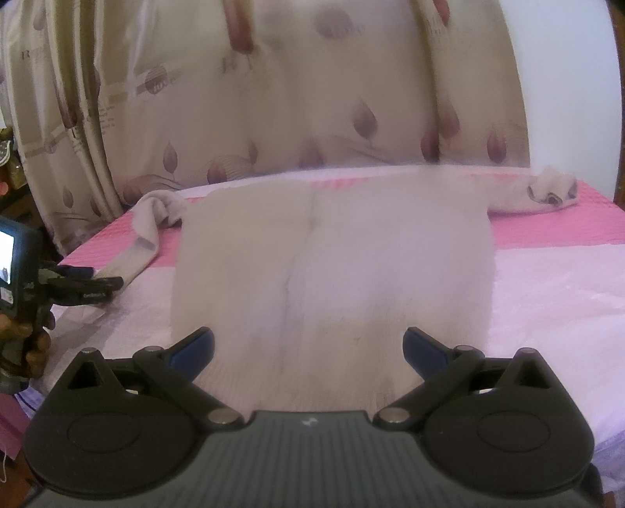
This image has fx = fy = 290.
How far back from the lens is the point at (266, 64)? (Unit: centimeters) 52.1 cm
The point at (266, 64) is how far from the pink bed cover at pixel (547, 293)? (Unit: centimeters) 64.1 cm
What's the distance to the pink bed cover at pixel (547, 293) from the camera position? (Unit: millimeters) 207 mm
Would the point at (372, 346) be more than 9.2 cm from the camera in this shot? yes
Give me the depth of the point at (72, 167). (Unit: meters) 0.710 m
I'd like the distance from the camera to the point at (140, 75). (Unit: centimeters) 55.0 cm
